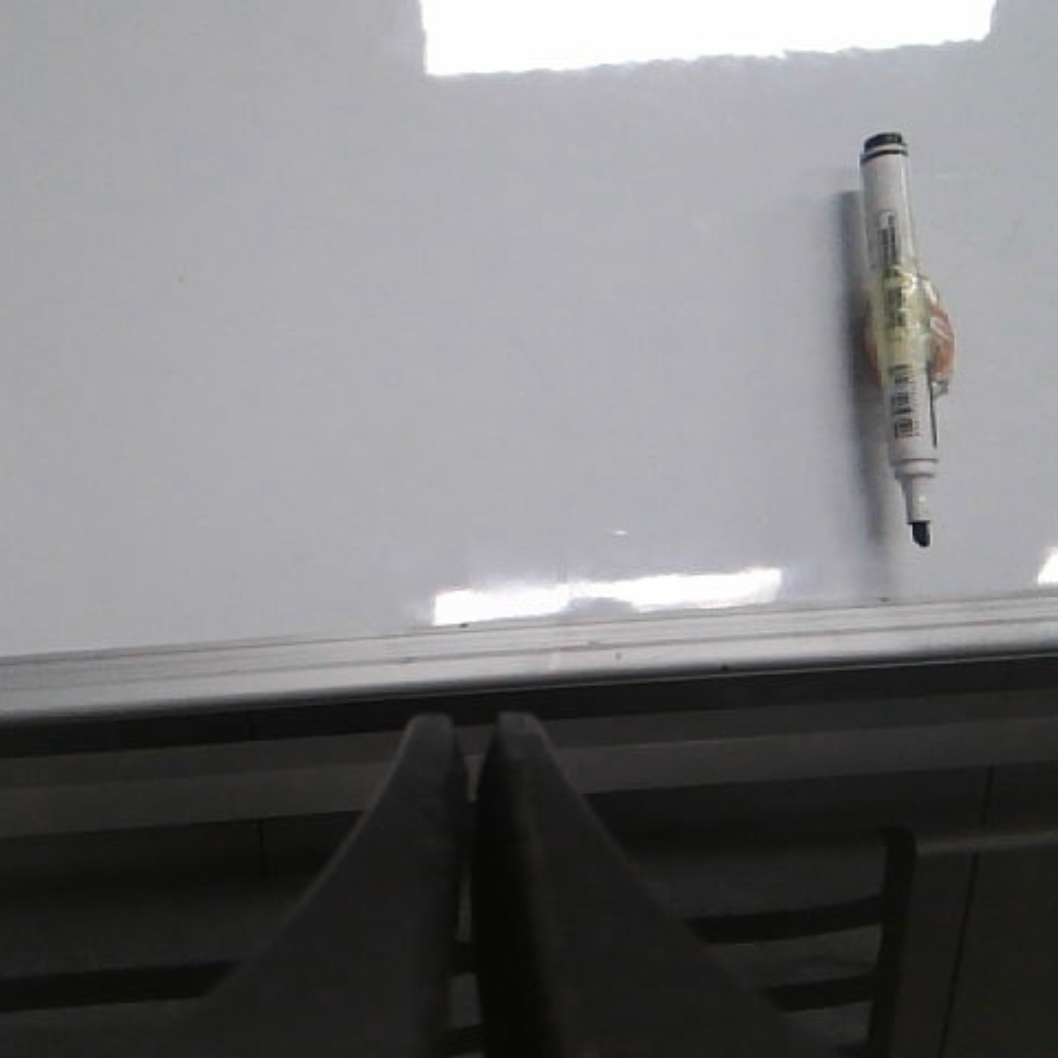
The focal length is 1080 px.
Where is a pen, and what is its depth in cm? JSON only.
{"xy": [900, 292], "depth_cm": 34.7}
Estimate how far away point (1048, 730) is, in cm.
38.3
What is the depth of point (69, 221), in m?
0.35
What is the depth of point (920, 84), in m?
0.38
